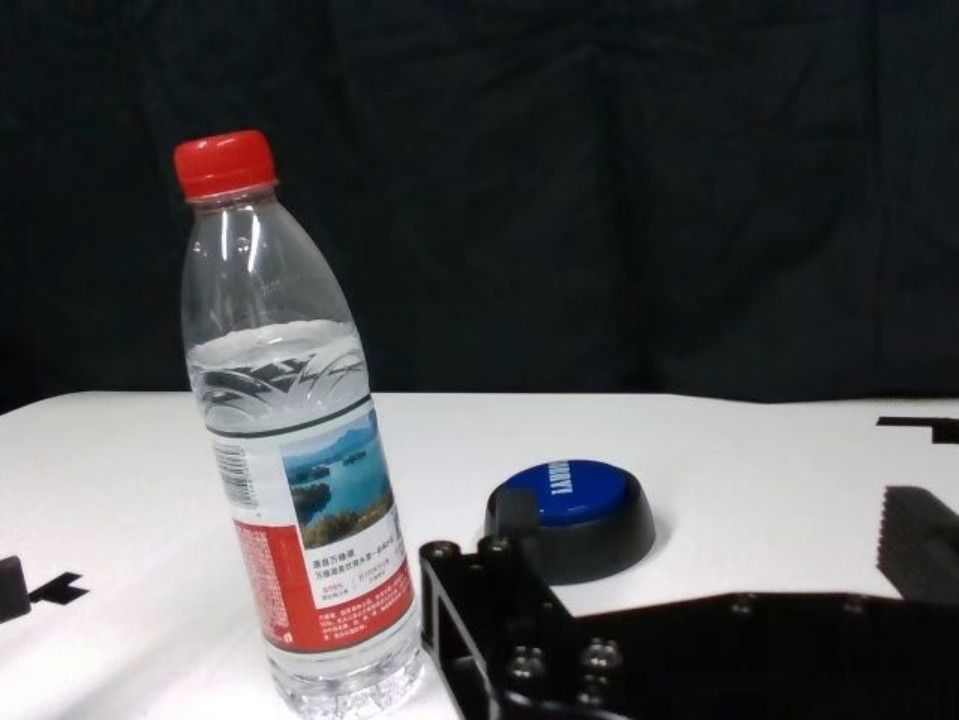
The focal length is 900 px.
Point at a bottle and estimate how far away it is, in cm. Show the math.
Location: (271, 341)
Opposite edges: (211, 443), (372, 407)
Size in the image = √((372 - 211)² + (443 - 407)²) = 165 px
Physical size ≈ 5.9 cm
Distance = focal length × physical size / size in the image = 900 × 5.9 / 165 = 32.2 cm
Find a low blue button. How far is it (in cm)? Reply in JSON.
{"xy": [577, 491], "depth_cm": 44.3}
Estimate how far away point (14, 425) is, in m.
0.874
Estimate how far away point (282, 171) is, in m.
0.717
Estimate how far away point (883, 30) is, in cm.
52.3
